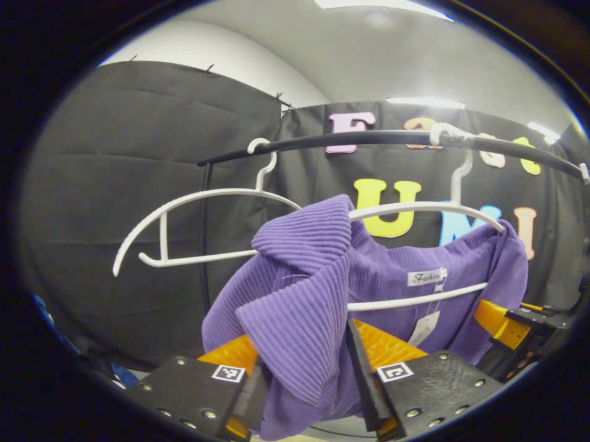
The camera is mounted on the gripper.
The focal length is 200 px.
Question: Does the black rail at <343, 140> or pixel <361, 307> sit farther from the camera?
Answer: The black rail at <343, 140>, I'd say.

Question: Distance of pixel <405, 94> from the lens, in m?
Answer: I'd say 2.24 m.

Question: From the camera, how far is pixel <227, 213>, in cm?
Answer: Pixel <227, 213> sits about 102 cm away.

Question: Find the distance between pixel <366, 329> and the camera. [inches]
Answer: 4 in from the camera.

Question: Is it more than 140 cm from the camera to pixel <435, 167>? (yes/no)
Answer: no

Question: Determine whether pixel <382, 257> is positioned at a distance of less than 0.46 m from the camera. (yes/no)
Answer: yes

